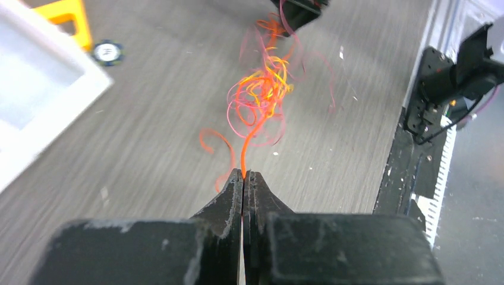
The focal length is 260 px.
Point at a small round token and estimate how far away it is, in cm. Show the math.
Pixel: (107, 51)
Endpoints: (104, 65), (112, 41)
Size in pixels = √((112 − 104)² + (65 − 41)²) = 25 px
Real size ≈ 3.7 cm
Distance = focal length × real size ÷ size in pixels = 260 × 3.7 ÷ 25 = 38.5 cm
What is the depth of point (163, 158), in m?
0.355
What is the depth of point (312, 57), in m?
0.454
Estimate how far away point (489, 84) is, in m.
0.381
